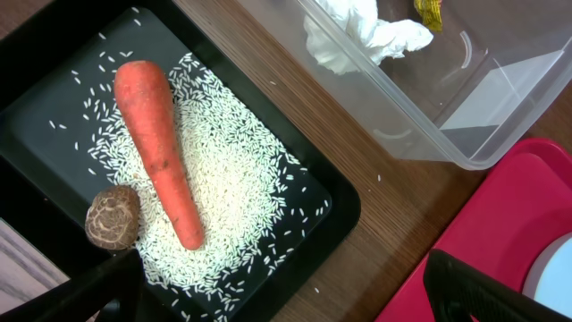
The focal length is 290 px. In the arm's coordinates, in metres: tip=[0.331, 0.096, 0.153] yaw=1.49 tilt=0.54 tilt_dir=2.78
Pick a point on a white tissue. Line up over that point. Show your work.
White tissue: pixel (382, 38)
Spot straight below the gripper: (255, 211)
Error right in the image ~ 0.100 m
Error up in the image ~ 0.145 m
Image right, in the arm's axes = (cos(yaw), sin(yaw)) = (cos(1.49), sin(1.49)) = (0.081, 0.997)
Image up, in the arm's axes = (-sin(yaw), cos(yaw)) = (-0.997, 0.081)
Move = error right * image right + error up * image up = 0.100 * (0.081, 0.997) + 0.145 * (-0.997, 0.081) = (-0.136, 0.111) m
New position = tip + move = (0.331, 0.096) + (-0.136, 0.111) = (0.195, 0.207) m
Distance to move = sqrt((-0.136)**2 + 0.111**2) = 0.176 m
Lined up before moving (within 0.02 m)? 0.176 >= 0.02, so no
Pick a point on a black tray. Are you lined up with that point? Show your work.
Black tray: pixel (56, 34)
Spot straight below the gripper: (255, 211)
Error right in the image ~ -0.155 m
Error up in the image ~ 0.137 m
Image right, in the arm's axes = (cos(yaw), sin(yaw)) = (cos(1.49), sin(1.49)) = (0.081, 0.997)
Image up, in the arm's axes = (-sin(yaw), cos(yaw)) = (-0.997, 0.081)
Move = error right * image right + error up * image up = -0.155 * (0.081, 0.997) + 0.137 * (-0.997, 0.081) = (-0.149, -0.143) m
New position = tip + move = (0.331, 0.096) + (-0.149, -0.143) = (0.182, -0.047) m
Distance to move = sqrt((-0.149)**2 + (-0.143)**2) = 0.207 m
Lined up (within 0.02 m)? 0.207 >= 0.02, so no
